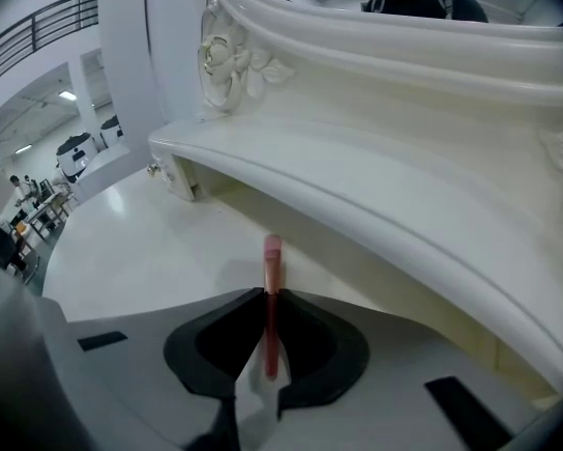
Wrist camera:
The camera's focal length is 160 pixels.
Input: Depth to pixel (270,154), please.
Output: 7.4 cm
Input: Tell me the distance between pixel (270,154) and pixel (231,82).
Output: 21.6 cm
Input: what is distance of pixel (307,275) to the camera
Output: 12.8 cm
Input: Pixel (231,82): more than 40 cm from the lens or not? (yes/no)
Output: no
